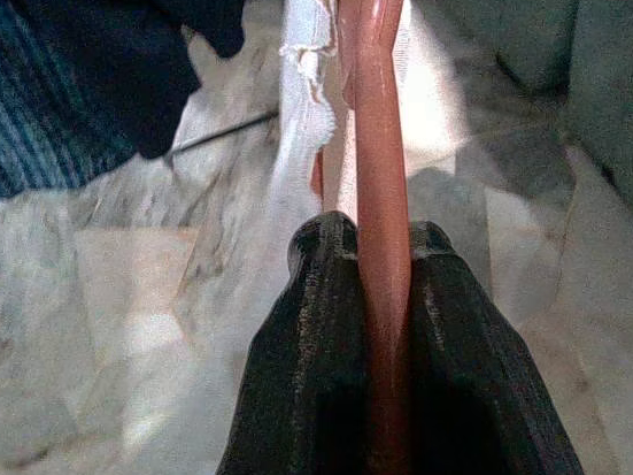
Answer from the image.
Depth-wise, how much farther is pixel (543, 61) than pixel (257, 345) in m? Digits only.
0.836
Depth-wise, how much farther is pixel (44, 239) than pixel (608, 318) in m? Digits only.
0.355
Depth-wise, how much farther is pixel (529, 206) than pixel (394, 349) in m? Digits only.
0.799
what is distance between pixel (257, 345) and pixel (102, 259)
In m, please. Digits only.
1.062
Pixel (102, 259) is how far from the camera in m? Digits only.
1.022
